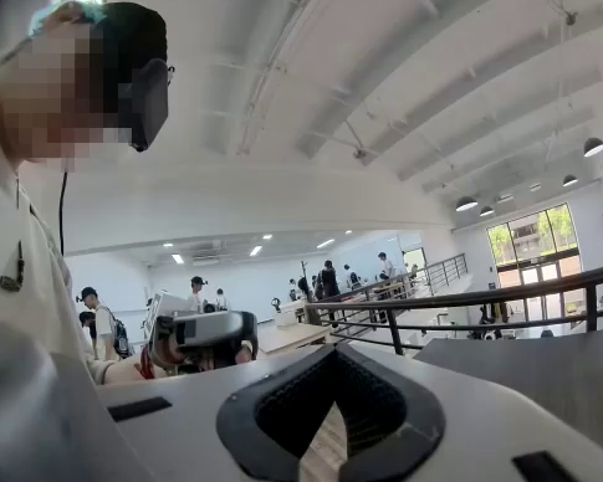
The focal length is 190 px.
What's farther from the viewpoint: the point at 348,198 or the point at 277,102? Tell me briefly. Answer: The point at 348,198, I'd say.
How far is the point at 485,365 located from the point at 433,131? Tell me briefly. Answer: Close to 3.8 m.
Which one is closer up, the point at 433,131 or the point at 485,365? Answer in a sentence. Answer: Pretty sure it's the point at 485,365.
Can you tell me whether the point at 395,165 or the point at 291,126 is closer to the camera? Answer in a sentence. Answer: The point at 291,126 is nearer.
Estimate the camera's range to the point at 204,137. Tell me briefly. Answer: 2.3 m or so.
